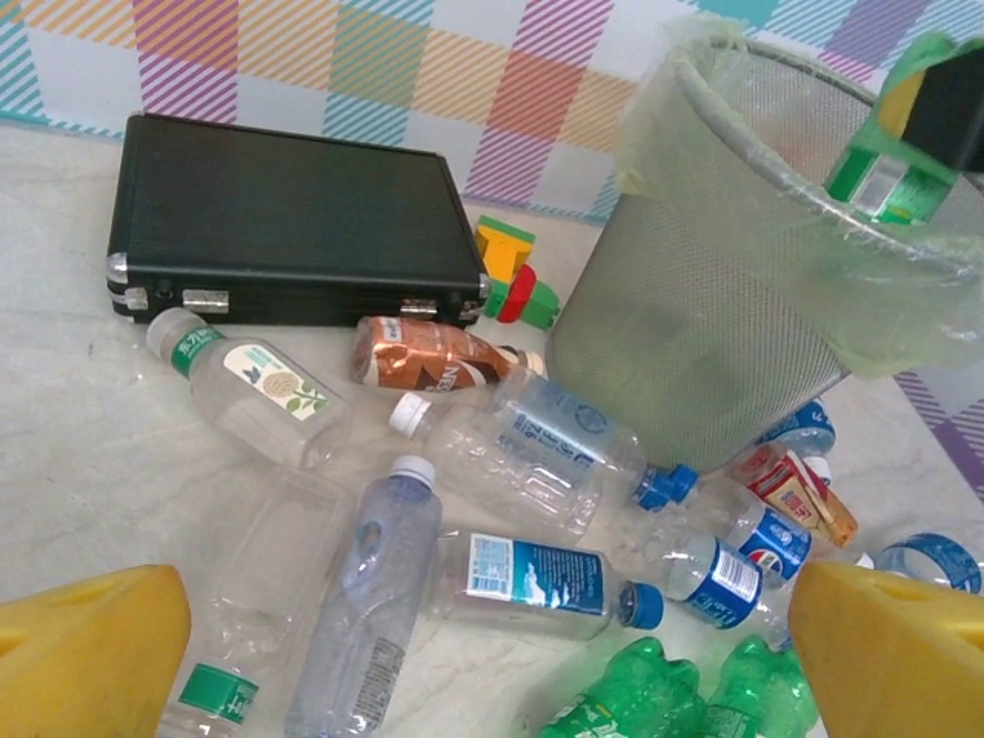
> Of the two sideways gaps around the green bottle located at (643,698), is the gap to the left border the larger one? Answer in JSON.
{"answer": "yes"}
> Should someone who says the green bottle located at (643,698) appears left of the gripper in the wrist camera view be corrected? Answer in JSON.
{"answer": "yes"}
